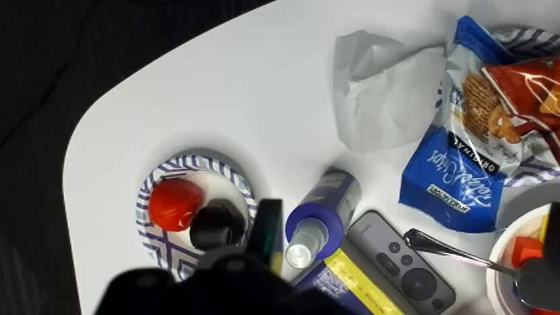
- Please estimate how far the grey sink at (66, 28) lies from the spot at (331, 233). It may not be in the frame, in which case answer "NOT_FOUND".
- NOT_FOUND
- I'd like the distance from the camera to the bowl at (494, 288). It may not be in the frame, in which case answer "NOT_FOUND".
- 0.460 meters from the camera.
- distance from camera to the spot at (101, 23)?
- It's about 1.413 meters away.
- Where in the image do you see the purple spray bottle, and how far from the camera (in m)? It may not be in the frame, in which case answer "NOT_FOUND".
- (323, 215), 0.410 meters
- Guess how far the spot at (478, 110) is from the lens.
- Looks like 0.412 meters.
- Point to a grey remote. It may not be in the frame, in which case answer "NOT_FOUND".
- (403, 264)
